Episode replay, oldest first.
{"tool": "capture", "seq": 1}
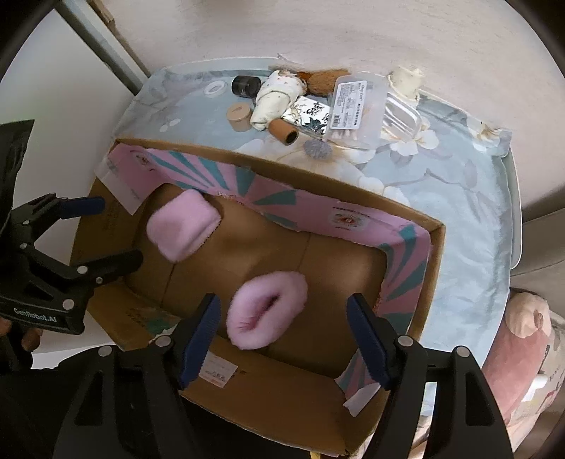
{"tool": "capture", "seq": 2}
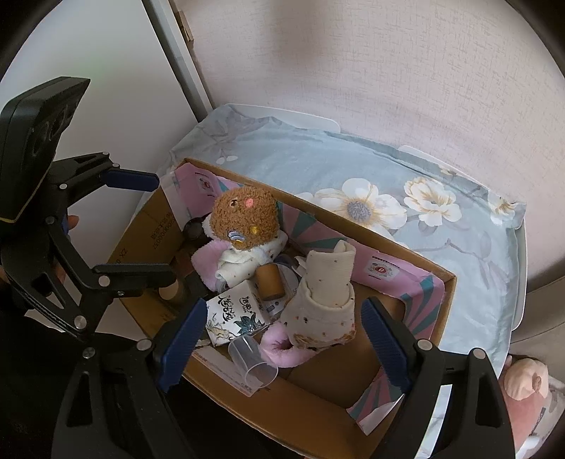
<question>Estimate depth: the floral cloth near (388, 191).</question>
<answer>About 298 mm.</answer>
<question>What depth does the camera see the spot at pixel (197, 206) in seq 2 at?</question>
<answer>About 278 mm.</answer>
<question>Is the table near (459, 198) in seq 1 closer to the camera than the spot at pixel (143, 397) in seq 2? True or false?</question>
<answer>False.</answer>
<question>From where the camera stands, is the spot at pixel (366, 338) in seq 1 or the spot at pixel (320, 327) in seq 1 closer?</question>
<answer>The spot at pixel (366, 338) in seq 1.</answer>
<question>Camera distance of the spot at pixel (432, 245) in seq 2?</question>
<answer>About 246 mm.</answer>
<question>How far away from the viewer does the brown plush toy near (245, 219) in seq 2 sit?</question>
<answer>About 193 mm.</answer>
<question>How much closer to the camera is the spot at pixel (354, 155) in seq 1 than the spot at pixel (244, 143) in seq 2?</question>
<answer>158 mm.</answer>
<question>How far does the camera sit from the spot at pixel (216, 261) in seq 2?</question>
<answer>About 218 mm.</answer>
